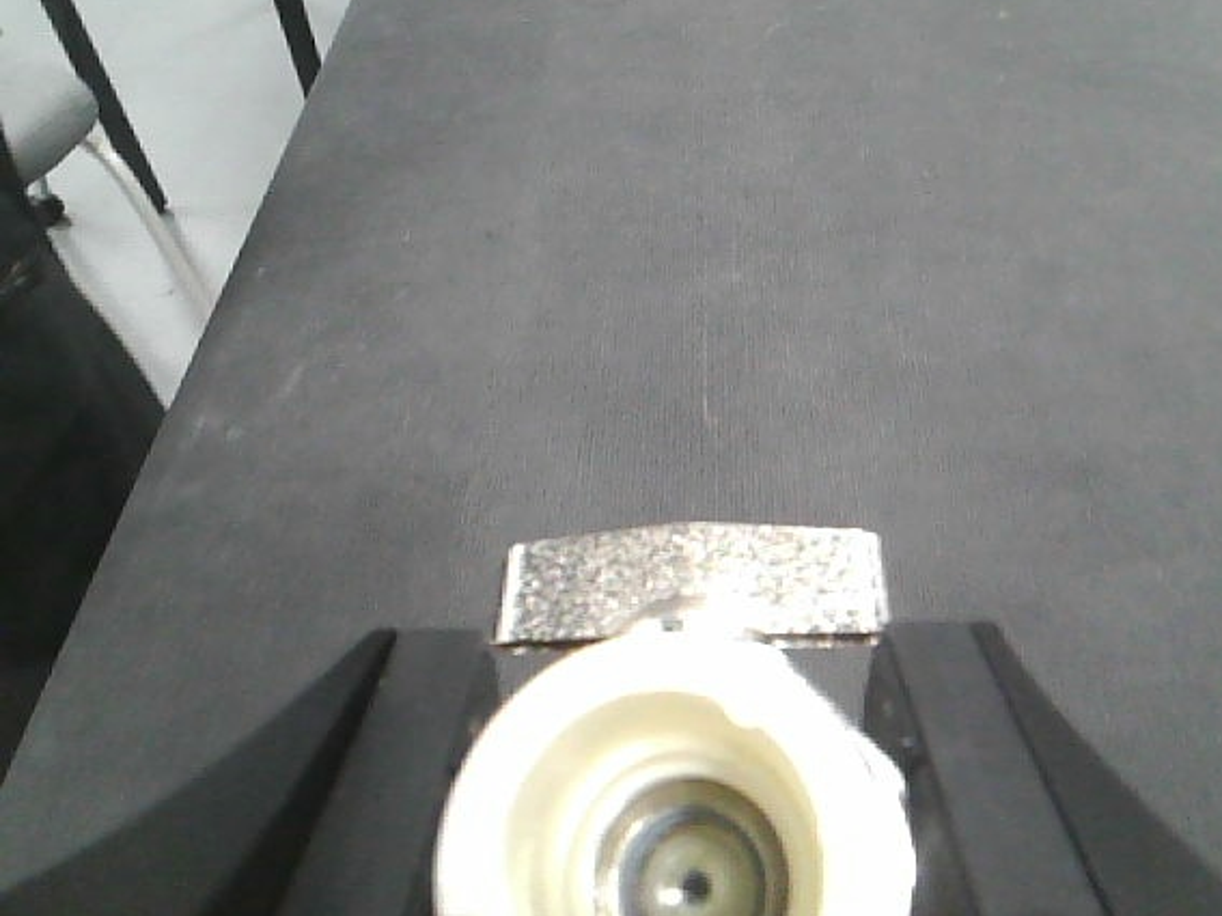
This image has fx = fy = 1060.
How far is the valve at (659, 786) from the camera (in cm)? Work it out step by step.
True size ≈ 3.9 cm
Opposite edges: (451, 786), (904, 786)
Apparent size = 904 − 451 = 453 px
Distance from the camera = focal length × true size / apparent size = 1060 × 3.9 / 453 = 9.1 cm
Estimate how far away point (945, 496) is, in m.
0.41
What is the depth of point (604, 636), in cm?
11.7
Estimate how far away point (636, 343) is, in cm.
46.8
